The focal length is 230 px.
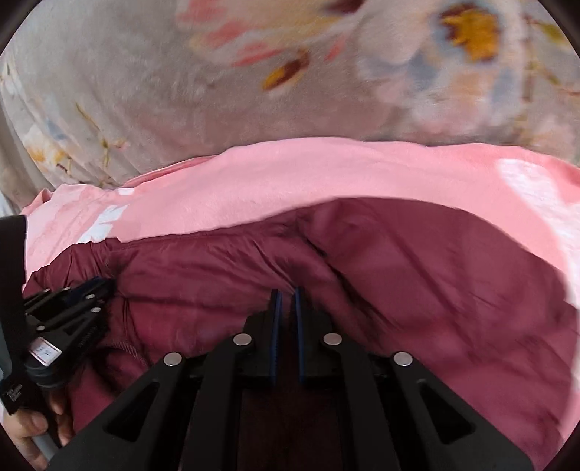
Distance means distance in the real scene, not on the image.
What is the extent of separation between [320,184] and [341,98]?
0.324 feet

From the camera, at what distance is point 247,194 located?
0.191 m

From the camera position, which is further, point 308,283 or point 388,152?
point 388,152

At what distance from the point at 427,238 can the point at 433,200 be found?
0.067 metres

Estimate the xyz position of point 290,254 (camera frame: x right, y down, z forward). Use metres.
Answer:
(0.000, 0.011, 0.131)

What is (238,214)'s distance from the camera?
7.12 inches

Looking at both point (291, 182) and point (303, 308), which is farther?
point (291, 182)

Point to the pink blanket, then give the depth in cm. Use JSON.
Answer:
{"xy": [326, 177], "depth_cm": 18.5}

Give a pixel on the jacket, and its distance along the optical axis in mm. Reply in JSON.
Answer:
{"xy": [400, 262], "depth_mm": 106}

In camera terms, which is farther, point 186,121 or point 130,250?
point 186,121

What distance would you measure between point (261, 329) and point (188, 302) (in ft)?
0.249

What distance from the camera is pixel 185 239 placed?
0.164 m

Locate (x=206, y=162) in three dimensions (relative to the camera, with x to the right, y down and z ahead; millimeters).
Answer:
(-105, -92, 265)

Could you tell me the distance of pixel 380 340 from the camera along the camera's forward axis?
0.093 meters

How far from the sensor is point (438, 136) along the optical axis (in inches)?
8.23

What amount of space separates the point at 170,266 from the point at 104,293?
8.3 centimetres

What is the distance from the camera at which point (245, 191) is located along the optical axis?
194 millimetres

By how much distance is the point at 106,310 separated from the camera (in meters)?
0.139

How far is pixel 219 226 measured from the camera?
0.178 metres
